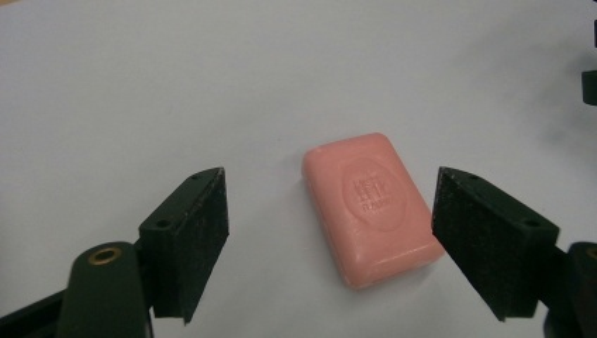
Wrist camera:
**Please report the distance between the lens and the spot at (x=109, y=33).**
Roughly 25.4 cm

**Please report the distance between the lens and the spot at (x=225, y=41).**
Roughly 25.5 cm

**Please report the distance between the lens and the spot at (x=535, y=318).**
Roughly 15.2 cm

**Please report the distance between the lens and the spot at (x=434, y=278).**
Roughly 16.3 cm

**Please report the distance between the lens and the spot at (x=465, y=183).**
Roughly 8.7 cm

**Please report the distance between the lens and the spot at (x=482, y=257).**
Roughly 7.8 cm

